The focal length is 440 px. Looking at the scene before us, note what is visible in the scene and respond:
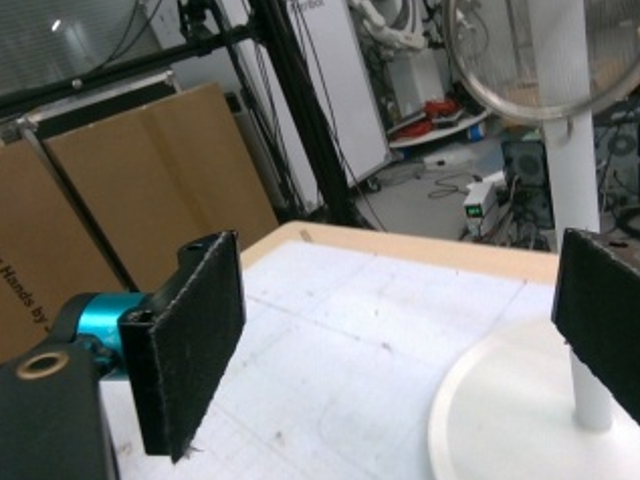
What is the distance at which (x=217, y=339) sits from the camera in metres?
0.089

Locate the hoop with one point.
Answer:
(558, 49)

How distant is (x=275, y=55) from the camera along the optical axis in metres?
1.423

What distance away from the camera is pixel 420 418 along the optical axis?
1.039 ft

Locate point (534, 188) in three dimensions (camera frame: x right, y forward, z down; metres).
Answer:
(0.779, 1.538, -0.187)

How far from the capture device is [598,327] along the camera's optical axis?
0.277 feet

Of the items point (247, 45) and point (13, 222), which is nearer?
point (247, 45)

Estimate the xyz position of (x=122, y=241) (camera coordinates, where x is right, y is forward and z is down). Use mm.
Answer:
(-863, 1992, 4)

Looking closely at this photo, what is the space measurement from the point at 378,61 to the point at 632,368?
314.9 cm

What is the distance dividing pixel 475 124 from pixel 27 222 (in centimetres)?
239.7

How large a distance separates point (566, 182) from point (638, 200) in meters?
1.603

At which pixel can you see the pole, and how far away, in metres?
[572,158], 0.174 metres

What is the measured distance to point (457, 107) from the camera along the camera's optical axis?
2762 millimetres

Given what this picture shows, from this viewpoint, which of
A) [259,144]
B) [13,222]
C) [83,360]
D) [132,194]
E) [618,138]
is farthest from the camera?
[259,144]

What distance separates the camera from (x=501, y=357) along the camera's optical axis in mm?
322

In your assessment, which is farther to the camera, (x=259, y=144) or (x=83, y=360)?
(x=259, y=144)

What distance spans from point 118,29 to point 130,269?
1.455m

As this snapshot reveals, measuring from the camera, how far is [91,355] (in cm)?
6.4

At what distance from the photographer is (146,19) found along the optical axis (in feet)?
8.092
